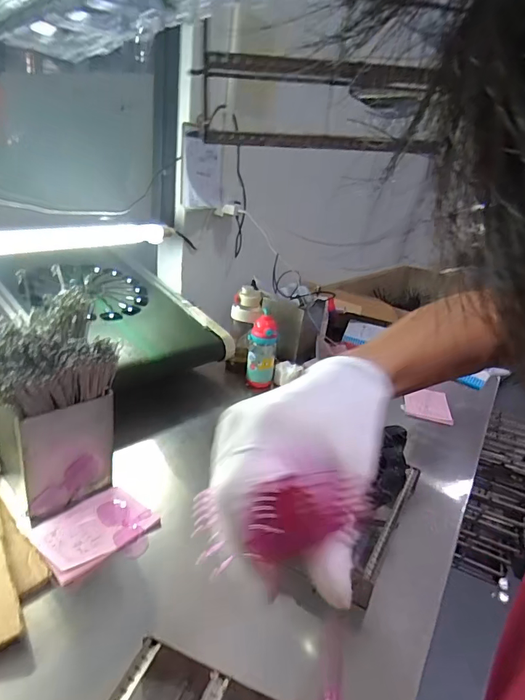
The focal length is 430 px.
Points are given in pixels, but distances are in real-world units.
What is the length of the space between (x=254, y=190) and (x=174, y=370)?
646 millimetres

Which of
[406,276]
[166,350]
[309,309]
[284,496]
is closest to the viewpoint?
[284,496]

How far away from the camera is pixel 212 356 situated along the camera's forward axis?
1212 mm

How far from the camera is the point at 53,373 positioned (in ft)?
1.974

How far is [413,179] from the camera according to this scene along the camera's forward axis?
1.329 meters

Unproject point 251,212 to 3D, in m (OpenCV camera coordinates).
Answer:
(-0.037, -0.449, 1.402)

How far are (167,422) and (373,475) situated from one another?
1078mm

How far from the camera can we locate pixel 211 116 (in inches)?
50.81

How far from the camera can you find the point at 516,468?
1.588 m

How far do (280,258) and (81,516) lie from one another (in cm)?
89.3

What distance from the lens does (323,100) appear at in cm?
54.5

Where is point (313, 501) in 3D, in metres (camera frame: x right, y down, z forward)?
(0.026, 0.077, 0.217)

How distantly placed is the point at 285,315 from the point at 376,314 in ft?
1.726

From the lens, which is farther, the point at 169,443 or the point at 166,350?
the point at 166,350

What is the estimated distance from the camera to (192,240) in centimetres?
134.3

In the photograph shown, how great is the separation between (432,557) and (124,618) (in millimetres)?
594

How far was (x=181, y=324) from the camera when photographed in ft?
4.026

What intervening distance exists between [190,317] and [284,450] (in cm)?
108.4

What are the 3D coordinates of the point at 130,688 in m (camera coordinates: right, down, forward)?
(-0.141, 0.364, 0.460)

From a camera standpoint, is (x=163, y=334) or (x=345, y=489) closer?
(x=345, y=489)

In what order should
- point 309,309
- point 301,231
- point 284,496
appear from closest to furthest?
point 284,496, point 309,309, point 301,231

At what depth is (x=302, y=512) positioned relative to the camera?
0.211 m

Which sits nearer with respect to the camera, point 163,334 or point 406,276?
point 163,334
